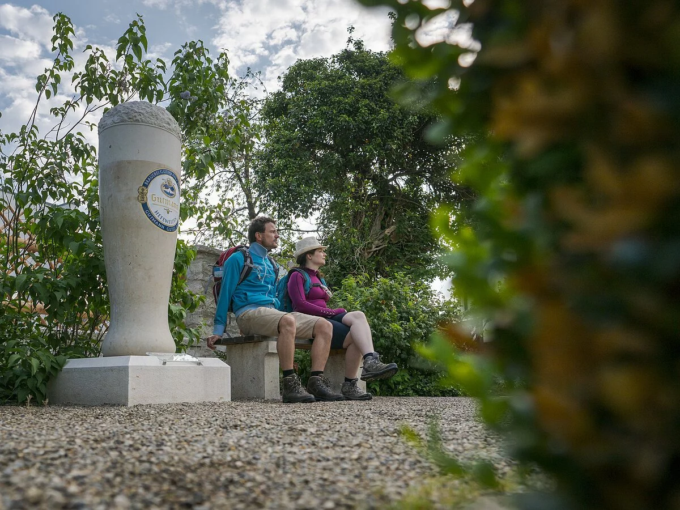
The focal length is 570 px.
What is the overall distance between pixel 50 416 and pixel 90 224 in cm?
184

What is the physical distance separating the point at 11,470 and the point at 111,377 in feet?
7.56

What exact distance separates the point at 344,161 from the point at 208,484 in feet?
34.5

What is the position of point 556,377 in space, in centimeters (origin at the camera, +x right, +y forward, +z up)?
(24, 64, -14)

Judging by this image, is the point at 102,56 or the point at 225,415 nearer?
the point at 225,415

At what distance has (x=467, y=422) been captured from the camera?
2.69m

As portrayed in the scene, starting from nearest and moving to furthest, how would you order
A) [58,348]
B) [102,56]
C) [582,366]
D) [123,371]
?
[582,366]
[123,371]
[58,348]
[102,56]

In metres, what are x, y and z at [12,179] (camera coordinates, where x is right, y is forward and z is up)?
(-2.64, 4.60, 0.60)

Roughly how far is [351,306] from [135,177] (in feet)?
9.22

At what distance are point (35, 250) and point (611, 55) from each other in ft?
17.0

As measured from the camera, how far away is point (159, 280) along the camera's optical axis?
413 cm

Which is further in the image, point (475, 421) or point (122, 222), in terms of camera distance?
point (122, 222)

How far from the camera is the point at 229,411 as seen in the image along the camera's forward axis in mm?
3082

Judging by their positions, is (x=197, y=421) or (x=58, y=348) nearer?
(x=197, y=421)

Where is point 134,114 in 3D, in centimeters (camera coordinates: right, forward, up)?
(-150, 417, 102)

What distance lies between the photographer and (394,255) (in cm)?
1170

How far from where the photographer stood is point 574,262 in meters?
0.66

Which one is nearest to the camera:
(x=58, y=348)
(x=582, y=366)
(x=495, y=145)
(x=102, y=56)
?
(x=582, y=366)

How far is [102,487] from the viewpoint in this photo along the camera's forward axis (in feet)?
4.19

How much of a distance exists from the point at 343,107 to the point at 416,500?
11007 millimetres

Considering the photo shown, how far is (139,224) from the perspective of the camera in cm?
404

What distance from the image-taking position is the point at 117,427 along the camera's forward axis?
2.31 m

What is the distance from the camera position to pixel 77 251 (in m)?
4.11
